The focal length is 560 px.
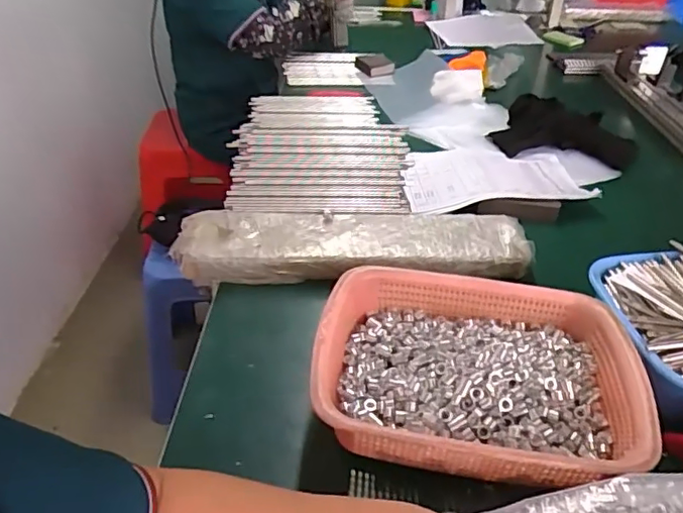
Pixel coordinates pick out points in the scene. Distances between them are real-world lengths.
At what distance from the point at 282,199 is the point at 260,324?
0.20 metres

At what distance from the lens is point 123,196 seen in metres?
1.89

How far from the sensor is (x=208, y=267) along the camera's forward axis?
679mm

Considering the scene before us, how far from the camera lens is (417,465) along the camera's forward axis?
48.7cm

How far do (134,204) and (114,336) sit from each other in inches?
21.11

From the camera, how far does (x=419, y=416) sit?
0.51 metres

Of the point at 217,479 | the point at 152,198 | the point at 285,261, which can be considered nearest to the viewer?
the point at 217,479

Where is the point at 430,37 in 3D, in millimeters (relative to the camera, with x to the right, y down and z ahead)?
(244, -599, 1529)

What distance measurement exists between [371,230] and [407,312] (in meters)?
0.15

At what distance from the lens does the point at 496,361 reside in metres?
0.52

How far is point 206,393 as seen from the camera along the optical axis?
0.56 m

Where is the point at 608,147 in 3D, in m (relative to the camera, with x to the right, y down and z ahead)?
(0.482, -0.195, 1.002)

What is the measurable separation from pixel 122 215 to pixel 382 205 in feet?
4.51

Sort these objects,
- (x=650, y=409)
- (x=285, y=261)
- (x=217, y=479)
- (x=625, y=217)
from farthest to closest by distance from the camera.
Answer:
(x=625, y=217), (x=285, y=261), (x=650, y=409), (x=217, y=479)

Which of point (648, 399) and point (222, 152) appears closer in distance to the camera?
point (648, 399)

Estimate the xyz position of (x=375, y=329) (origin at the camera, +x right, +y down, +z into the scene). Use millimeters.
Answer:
(37, 78, 604)

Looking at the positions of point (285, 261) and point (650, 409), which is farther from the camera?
point (285, 261)

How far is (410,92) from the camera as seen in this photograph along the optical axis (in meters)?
1.19

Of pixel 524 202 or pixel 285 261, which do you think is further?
pixel 524 202

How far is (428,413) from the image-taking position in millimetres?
504

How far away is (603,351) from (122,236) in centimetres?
166.0

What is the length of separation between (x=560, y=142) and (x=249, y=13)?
0.70 metres

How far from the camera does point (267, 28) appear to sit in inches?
46.86
